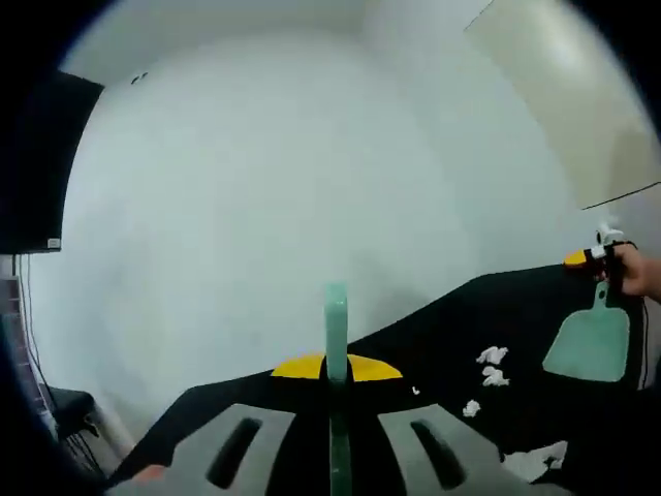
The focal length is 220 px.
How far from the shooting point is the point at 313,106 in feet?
2.27

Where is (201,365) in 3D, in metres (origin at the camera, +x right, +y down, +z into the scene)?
(-0.421, 0.341, 0.516)

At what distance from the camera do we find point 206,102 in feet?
1.85

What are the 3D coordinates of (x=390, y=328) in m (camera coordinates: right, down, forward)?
(0.165, 0.227, 0.641)

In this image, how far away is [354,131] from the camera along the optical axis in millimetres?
728

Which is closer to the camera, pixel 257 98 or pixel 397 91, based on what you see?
pixel 257 98

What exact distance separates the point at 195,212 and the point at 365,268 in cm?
56.1

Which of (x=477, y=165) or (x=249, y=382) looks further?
(x=477, y=165)

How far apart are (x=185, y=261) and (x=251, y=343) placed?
0.31 m

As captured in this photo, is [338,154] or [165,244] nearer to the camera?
[165,244]

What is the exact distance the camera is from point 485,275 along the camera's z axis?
759 millimetres

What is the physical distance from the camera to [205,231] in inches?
22.03

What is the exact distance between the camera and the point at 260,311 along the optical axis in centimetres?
59.0

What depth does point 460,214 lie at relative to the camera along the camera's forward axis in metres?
0.83

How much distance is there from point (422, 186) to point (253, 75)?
2.781 ft

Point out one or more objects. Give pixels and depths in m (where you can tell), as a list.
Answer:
- pale mint-green handle (336, 340)
- tabletop (454, 331): 0.434 m
- green dustpan (590, 342)

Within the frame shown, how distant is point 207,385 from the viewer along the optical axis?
19.42 inches

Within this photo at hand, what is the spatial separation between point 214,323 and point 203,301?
73mm
